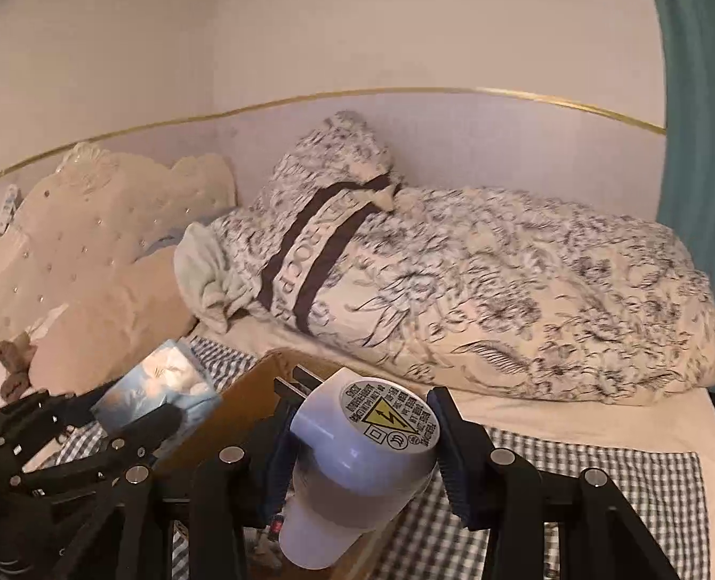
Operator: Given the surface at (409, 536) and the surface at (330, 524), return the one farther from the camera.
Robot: surface at (409, 536)
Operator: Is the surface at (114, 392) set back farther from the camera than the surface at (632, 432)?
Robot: No.
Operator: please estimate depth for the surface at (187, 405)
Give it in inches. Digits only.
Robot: 6.4
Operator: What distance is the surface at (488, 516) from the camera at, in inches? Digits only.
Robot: 2.3
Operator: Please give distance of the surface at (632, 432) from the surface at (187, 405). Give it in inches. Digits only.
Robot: 25.4
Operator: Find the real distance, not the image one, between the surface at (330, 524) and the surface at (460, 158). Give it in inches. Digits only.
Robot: 47.6
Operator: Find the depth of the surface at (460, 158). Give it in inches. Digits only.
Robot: 43.0
